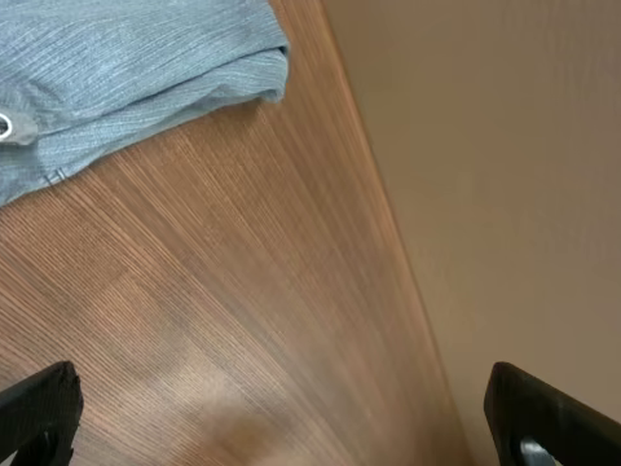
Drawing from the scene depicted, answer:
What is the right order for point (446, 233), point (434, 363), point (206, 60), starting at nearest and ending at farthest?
point (206, 60) < point (446, 233) < point (434, 363)

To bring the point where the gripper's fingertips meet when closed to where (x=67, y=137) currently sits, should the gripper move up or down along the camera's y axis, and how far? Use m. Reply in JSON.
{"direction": "up", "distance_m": 0.086}

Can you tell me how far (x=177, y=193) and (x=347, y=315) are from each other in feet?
0.912

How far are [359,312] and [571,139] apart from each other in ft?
0.992

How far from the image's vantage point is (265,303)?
0.417m

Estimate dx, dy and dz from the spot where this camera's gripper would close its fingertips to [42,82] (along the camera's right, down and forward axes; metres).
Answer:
(-0.130, -0.111, 0.110)

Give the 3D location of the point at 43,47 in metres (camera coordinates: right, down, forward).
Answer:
(-0.135, -0.094, 0.203)

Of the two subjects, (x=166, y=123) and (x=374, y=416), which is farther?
(x=374, y=416)

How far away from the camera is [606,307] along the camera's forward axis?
0.423m

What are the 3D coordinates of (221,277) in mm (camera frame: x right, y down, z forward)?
(-80, 40, 372)

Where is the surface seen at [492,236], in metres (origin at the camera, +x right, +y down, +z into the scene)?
(0.194, 0.004, 0.459)

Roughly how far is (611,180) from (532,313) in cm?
22.3

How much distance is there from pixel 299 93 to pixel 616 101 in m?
0.241

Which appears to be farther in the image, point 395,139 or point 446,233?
point 446,233

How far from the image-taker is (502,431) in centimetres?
9.1

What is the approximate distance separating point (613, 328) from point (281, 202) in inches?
14.08

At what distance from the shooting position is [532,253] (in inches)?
17.24

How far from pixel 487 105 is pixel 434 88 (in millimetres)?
49

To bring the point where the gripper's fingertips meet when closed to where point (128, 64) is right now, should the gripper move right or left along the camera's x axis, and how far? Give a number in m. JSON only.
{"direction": "left", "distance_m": 0.091}

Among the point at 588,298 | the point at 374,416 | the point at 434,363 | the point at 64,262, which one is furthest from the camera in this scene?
the point at 434,363

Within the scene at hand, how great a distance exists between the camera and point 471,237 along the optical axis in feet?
1.576

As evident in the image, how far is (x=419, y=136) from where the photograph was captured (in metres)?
0.427

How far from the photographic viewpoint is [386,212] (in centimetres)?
53.0

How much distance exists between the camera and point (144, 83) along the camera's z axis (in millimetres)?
225

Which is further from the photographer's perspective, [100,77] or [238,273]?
[238,273]

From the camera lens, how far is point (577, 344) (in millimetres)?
491

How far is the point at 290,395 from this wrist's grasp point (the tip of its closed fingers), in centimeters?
41.0
